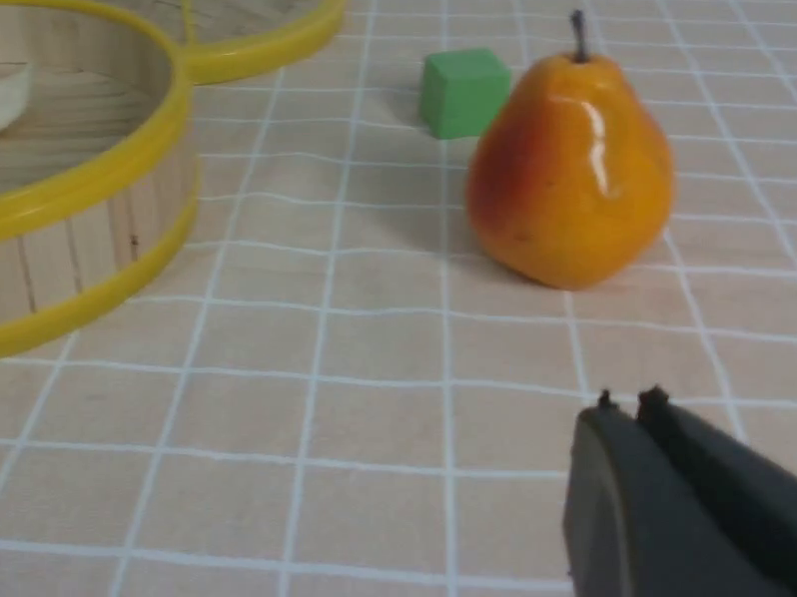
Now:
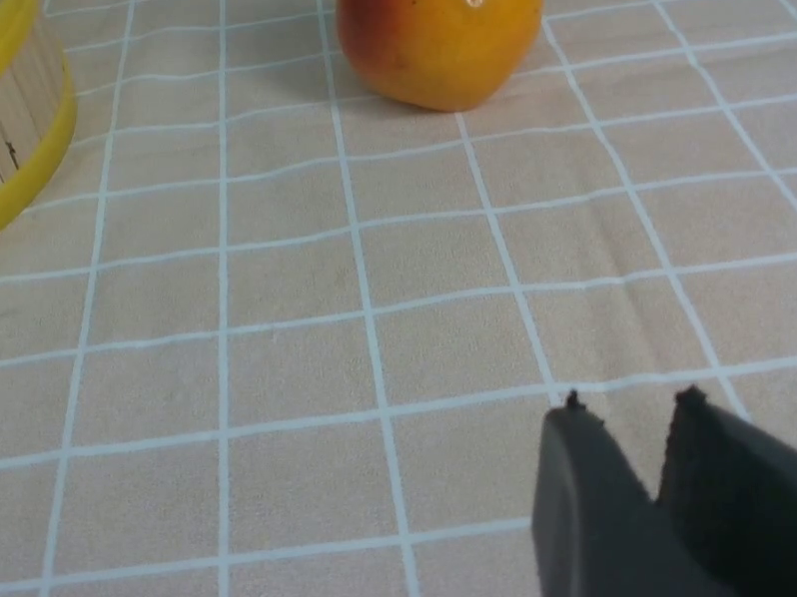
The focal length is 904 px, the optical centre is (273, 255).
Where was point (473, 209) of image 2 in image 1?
[570, 389]
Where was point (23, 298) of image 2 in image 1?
[113, 386]
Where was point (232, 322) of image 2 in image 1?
[311, 453]
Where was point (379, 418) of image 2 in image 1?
[445, 585]
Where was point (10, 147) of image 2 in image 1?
[133, 239]
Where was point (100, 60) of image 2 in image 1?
[225, 170]
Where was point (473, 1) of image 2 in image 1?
[608, 193]
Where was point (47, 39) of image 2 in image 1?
[185, 144]
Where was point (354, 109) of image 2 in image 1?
[462, 266]
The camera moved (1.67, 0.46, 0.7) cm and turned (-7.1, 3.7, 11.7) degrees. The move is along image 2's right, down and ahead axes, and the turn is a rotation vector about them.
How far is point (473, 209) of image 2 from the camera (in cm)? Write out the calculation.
In image 1: (570, 389)
Lens distortion: small
Without the rotation = (570, 389) rotated by (7.1, -3.7, -11.7) degrees = (514, 220)
Parallax in x = 514 − 473 = 41 px
Pixels from centre = 514 − 273 = 241 px
Depth = (focal length × move right − pixels from centre × move ahead) ÷ parallax = (904 × 1.67 − 241 × 0.7) ÷ 41 = (1509.68 − 168.7) ÷ 41 = 1340.98 ÷ 41 = 32.7 cm
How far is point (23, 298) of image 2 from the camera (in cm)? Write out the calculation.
In image 1: (113, 386)
Lens distortion: small
Without the rotation = (113, 386) rotated by (7.1, -3.7, -11.7) degrees = (73, 310)
Parallax in x = 73 − 23 = 50 px
Pixels from centre = 73 − 273 = -200 px
Depth = (focal length × move right − pixels from centre × move ahead) ÷ parallax = (904 × 1.67 − (-200) × 0.7) ÷ 50 = (1509.68 − (-140)) ÷ 50 = 1649.68 ÷ 50 = 33.0 cm
